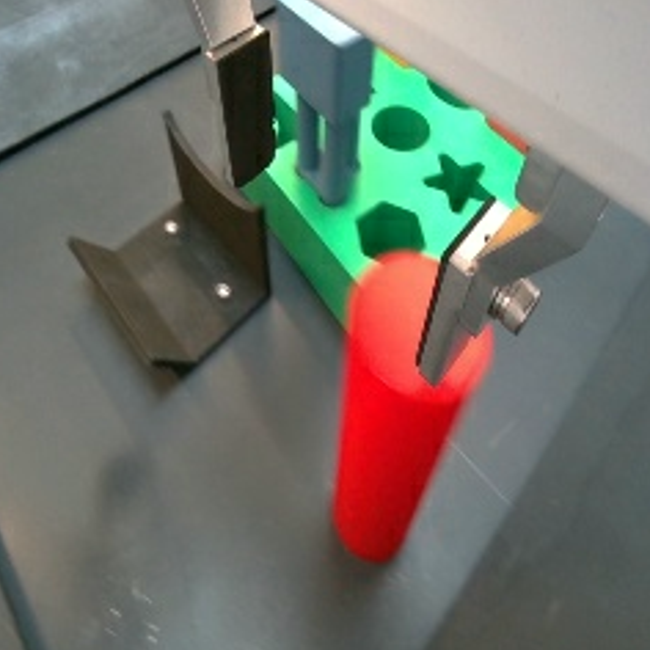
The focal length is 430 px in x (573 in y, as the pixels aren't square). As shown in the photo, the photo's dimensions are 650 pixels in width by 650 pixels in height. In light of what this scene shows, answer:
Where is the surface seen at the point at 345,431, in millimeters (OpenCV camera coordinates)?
(9, 35, 191)

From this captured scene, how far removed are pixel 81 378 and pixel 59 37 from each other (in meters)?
0.308

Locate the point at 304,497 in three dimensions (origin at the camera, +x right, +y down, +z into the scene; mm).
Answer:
(-13, 83, 276)

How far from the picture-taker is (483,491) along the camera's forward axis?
0.281m

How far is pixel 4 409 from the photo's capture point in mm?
298

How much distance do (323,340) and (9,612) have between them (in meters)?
0.230

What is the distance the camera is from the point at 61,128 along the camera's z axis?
450 mm

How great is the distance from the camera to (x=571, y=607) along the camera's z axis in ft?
0.669

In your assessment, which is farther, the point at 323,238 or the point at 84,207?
the point at 84,207

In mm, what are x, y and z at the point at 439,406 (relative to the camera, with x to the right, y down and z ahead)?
(38, 20, 144)

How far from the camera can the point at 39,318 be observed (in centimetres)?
33.5

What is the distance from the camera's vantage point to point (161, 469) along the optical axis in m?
0.281

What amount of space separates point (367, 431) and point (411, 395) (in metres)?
0.032

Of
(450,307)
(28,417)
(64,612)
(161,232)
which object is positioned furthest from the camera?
(161,232)

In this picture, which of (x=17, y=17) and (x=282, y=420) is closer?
(x=282, y=420)

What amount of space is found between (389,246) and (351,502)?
18.3 centimetres

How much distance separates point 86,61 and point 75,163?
0.099 metres

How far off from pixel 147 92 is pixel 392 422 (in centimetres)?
45.6

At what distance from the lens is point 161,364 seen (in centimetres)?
28.7

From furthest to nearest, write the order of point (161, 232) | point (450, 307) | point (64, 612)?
point (161, 232) → point (64, 612) → point (450, 307)

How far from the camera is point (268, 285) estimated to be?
34.1 cm

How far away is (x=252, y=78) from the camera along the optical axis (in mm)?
146
